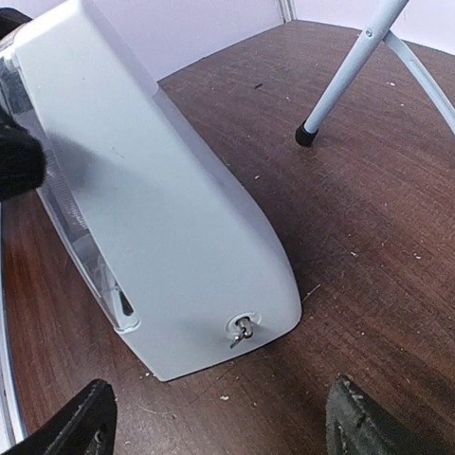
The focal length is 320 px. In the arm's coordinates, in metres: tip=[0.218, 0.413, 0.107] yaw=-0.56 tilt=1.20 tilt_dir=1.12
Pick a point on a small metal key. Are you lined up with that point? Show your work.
Small metal key: pixel (245, 331)
Going straight down, the gripper lands at: (265, 430)
Offset right in the image: about -0.002 m
Offset up in the image: about 0.053 m
Image right, in the arm's axes = (cos(yaw), sin(yaw)) = (cos(-0.56), sin(-0.56)) = (0.847, -0.531)
Image up, in the arm's axes = (-sin(yaw), cos(yaw)) = (0.531, 0.847)
Move = offset right * image right + offset up * image up = -0.002 * (0.847, -0.531) + 0.053 * (0.531, 0.847) = (0.026, 0.046) m
New position = tip + move = (0.218, 0.413) + (0.026, 0.046) = (0.244, 0.459) m
Distance to move = sqrt(0.026^2 + 0.046^2) = 0.053 m
Lined up (within 0.02 m)? 0.053 >= 0.02, so no
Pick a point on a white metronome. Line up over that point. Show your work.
White metronome: pixel (183, 263)
Going straight down, the gripper lands at: (265, 430)
Offset right in the image: about -0.016 m
Offset up in the image: about 0.061 m
Image right, in the arm's axes = (cos(yaw), sin(yaw)) = (cos(-0.56), sin(-0.56)) = (0.847, -0.531)
Image up, in the arm's axes = (-sin(yaw), cos(yaw)) = (0.531, 0.847)
Move = offset right * image right + offset up * image up = -0.016 * (0.847, -0.531) + 0.061 * (0.531, 0.847) = (0.019, 0.060) m
New position = tip + move = (0.218, 0.413) + (0.019, 0.060) = (0.237, 0.473) m
Distance to move = sqrt(0.019^2 + 0.060^2) = 0.063 m
Already lined up (within 0.02 m)? 0.063 >= 0.02, so no
